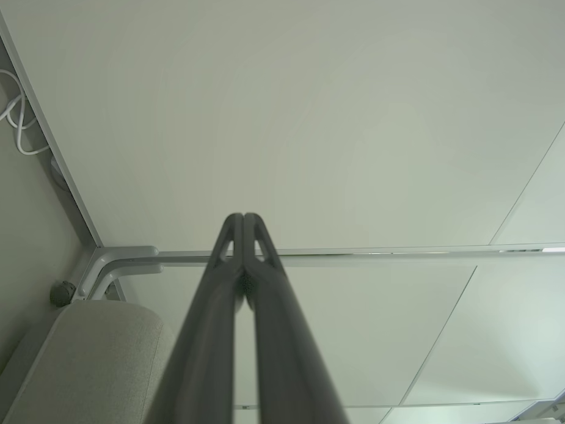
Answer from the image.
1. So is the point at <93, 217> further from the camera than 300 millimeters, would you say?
yes
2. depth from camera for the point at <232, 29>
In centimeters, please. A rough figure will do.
52 centimeters
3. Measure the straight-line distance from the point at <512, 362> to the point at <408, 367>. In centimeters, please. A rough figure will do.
47 centimeters
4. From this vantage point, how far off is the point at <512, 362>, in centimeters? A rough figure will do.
139 centimeters
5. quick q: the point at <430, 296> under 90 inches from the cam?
yes
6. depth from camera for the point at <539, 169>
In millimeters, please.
780 millimeters
